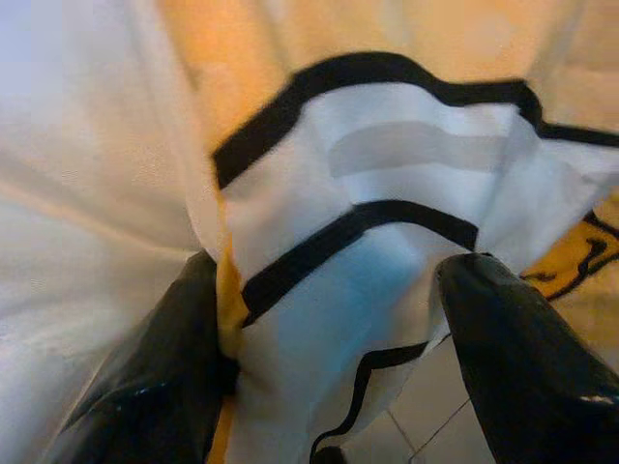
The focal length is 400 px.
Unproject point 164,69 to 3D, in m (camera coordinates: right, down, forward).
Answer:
(-0.026, -0.029, 0.068)

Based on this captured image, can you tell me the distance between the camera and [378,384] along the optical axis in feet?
0.344

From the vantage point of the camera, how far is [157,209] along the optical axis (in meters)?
0.090

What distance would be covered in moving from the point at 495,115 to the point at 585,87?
0.174ft

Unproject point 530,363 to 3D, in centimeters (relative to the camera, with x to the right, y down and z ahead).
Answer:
(3.4, 2.1, 6.2)

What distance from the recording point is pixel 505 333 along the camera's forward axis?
0.069 metres

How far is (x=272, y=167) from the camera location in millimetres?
69

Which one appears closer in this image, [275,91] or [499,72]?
[275,91]

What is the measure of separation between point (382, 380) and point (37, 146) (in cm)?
9.8

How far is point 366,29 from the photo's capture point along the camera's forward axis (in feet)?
0.246

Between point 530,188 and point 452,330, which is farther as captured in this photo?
point 530,188

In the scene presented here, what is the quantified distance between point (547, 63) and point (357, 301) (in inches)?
3.24

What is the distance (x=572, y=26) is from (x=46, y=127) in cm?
12.9

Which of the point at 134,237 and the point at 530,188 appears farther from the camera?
the point at 530,188

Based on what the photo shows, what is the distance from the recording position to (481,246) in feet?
0.377

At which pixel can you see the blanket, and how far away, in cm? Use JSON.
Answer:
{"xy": [368, 251], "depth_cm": 8.0}

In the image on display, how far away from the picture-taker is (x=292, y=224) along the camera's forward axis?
7.2cm

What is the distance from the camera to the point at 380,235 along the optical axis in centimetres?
8.1
